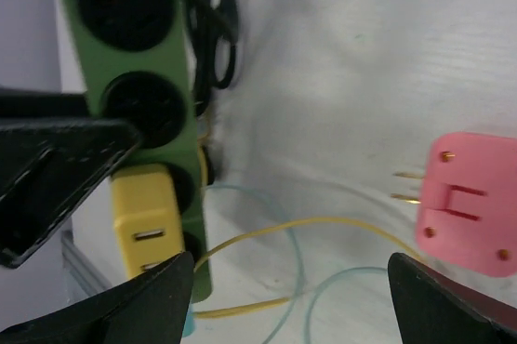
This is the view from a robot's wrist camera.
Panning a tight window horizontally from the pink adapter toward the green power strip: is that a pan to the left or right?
left

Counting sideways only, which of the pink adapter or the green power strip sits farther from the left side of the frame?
the pink adapter

